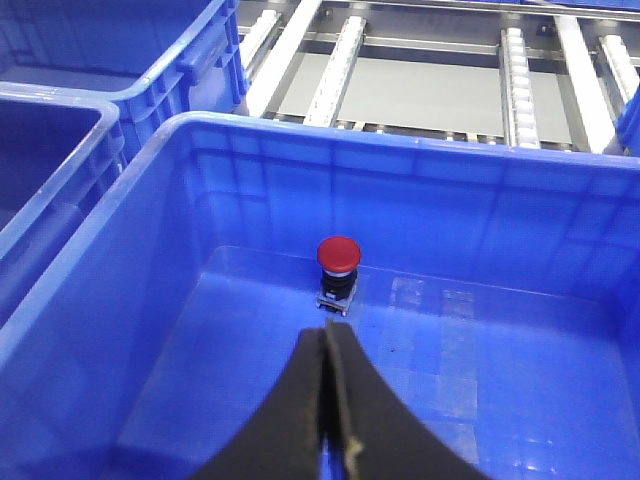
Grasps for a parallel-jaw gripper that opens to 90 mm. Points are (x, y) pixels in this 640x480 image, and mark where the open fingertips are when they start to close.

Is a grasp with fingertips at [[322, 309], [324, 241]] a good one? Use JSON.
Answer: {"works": false, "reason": "blocked"}

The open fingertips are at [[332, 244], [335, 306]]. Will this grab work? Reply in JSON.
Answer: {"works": false, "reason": "blocked"}

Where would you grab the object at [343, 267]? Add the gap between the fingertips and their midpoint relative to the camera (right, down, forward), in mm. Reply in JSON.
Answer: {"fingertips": [[311, 271], [366, 274]], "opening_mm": 50, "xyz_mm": [20, 40, 447]}

